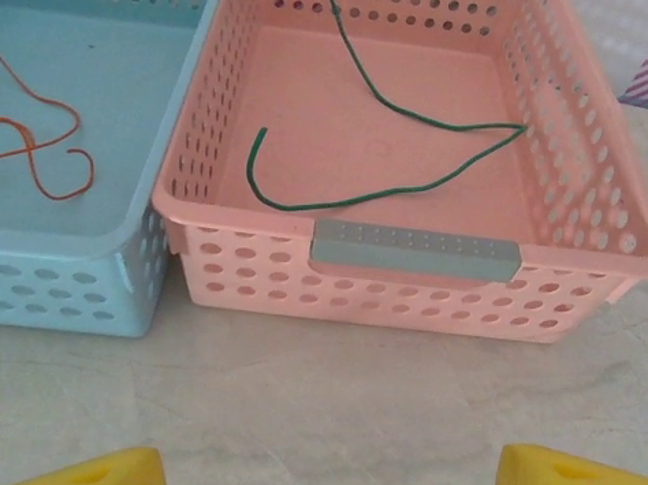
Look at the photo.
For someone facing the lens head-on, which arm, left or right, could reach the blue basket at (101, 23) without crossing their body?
Right.
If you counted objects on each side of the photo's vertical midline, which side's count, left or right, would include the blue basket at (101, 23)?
Left.
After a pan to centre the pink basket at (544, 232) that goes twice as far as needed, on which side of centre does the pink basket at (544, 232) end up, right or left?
Left.
